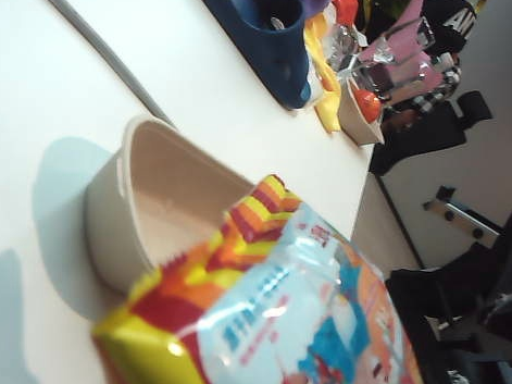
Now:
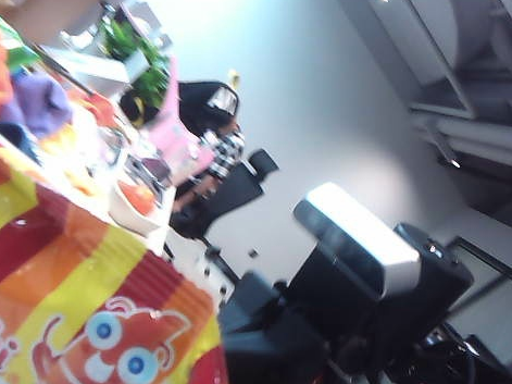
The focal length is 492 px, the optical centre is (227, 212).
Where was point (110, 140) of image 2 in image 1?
[344, 41]
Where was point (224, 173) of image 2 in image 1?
[427, 108]
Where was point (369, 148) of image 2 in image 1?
out of view
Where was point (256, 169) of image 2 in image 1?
[464, 112]
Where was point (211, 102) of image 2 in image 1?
[448, 22]
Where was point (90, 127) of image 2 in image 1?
[332, 22]
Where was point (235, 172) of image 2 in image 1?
[438, 111]
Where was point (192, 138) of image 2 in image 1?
[424, 56]
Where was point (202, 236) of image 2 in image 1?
[384, 173]
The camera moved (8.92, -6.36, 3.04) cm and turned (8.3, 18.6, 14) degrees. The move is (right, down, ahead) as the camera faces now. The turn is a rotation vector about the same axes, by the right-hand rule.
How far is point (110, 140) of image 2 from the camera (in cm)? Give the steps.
In image 1: (344, 41)
Lens distortion: small
Corrected for the turn = (344, 41) rotated by (-8.3, -18.6, -14) degrees = (148, 116)
Disparity in x = 148 − 110 = 38 px
Pixels from centre = 148 − 227 = -79 px
Depth = (focal length × move right − pixels from centre × move ahead) ÷ disparity = (492 × 8.92 − (-79) × 3.04) ÷ 38 = (4388.64 − (-240.16)) ÷ 38 = 4628.8 ÷ 38 = 121.8 cm
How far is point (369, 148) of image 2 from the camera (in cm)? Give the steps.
In image 1: out of view, so can't triangulate
Estimated depth ≈ 524.7 cm
